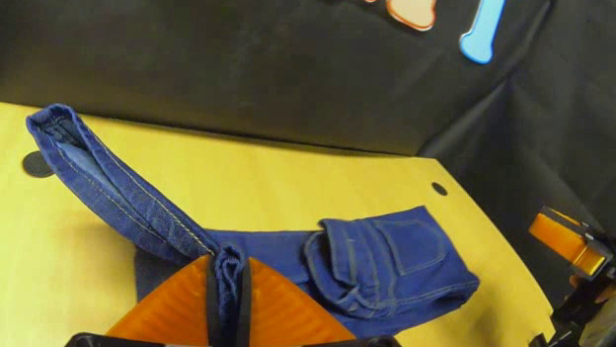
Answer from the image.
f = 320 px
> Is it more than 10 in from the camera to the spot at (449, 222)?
Yes.
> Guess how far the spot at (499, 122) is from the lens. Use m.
0.935
